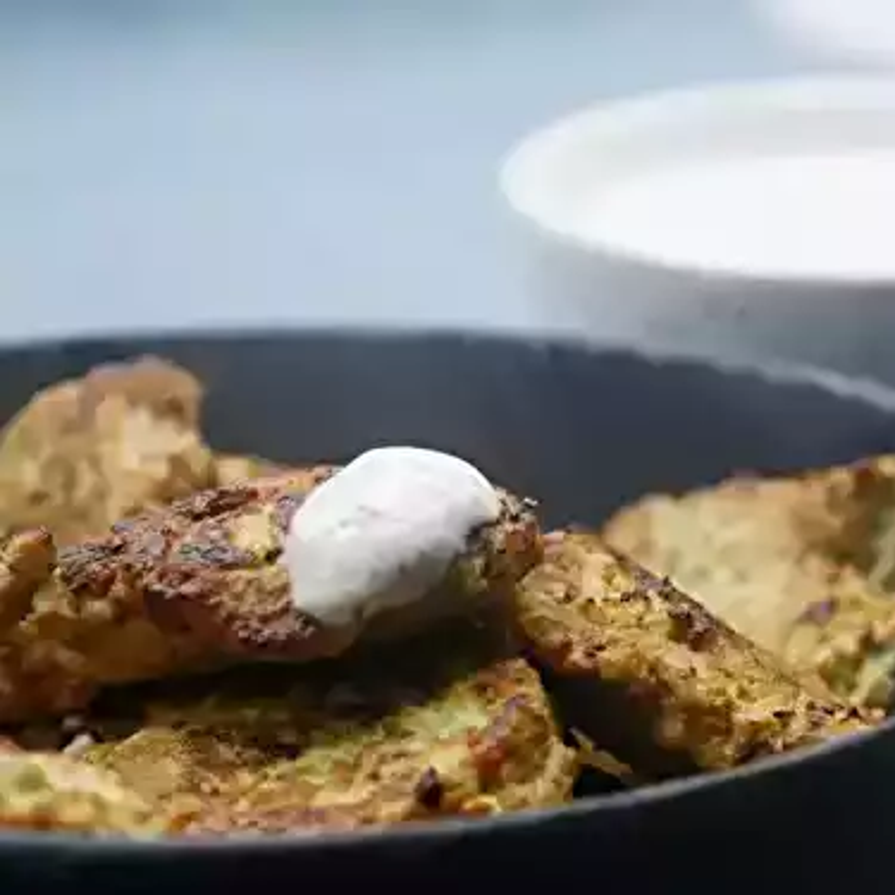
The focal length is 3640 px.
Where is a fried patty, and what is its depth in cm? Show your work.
Position in the image: (659, 667)
Opposite edges: (519, 588), (805, 745)
Span in the image = sqrt((805 - 519)^2 + (745 - 588)^2) = 326 px
Physical span ≈ 4.4 cm
Depth = focal length * physical span / span in the image = 3640 * 4.4 / 326 = 49.1 cm
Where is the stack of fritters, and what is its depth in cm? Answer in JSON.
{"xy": [810, 571], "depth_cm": 56.4}
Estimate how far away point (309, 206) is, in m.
1.007
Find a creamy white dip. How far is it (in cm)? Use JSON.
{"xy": [865, 215], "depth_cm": 70.2}
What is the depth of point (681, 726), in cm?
48.0
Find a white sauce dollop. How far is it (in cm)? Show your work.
Position in the image: (383, 531)
Opposite edges: (292, 593), (478, 471)
Span in the image = sqrt((478 - 292)^2 + (593 - 471)^2) = 222 px
Physical span ≈ 2.9 cm
Depth = focal length * physical span / span in the image = 3640 * 2.9 / 222 = 47.5 cm
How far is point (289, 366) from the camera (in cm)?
62.9
